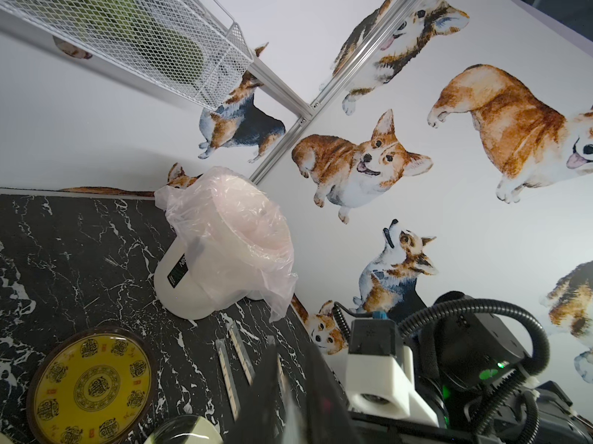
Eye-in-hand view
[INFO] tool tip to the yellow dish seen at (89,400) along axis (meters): 0.13
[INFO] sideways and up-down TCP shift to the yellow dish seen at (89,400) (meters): left 0.27, down 0.27
